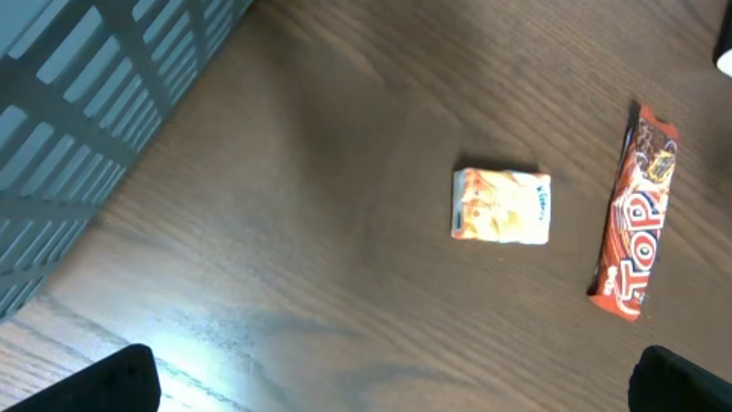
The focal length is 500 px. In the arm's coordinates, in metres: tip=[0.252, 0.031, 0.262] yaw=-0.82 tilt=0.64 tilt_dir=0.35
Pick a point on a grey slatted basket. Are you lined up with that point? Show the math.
Grey slatted basket: pixel (64, 110)
Going straight down, the gripper lands at: (285, 291)
Offset right in the image: about -0.095 m
Offset up in the image: about 0.076 m
Image right, in the arm's axes = (cos(yaw), sin(yaw)) = (cos(-0.82), sin(-0.82)) = (0.682, -0.731)
Image up, in the arm's axes = (-sin(yaw), cos(yaw)) = (0.731, 0.682)
Move = offset right * image right + offset up * image up = -0.095 * (0.682, -0.731) + 0.076 * (0.731, 0.682) = (-0.009, 0.121) m
Goal = tip + move = (0.252, 0.031) + (-0.009, 0.121) = (0.243, 0.152) m
Distance to move = sqrt((-0.009)^2 + 0.121^2) = 0.121 m
Lined up (within 0.02 m)? 0.121 >= 0.02, so no
